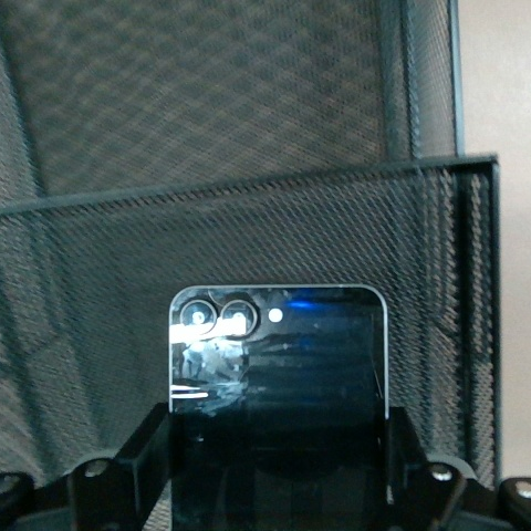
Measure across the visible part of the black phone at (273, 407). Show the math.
Physical span ~ 7.3 cm
Opposite edges: (170, 409), (387, 406)
Apparent span = sqrt((387 - 170)**2 + (409 - 406)**2) = 217 px
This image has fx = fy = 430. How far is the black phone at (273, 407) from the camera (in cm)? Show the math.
Distance = focal length * physical span / apparent span = 430 * 7.3 / 217 = 14.5 cm
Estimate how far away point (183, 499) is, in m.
0.14
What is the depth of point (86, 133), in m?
0.28
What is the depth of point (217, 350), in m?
0.14
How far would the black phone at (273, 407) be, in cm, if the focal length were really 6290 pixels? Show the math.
Distance = focal length * physical span / apparent span = 6290 * 7.3 / 217 = 211.6 cm
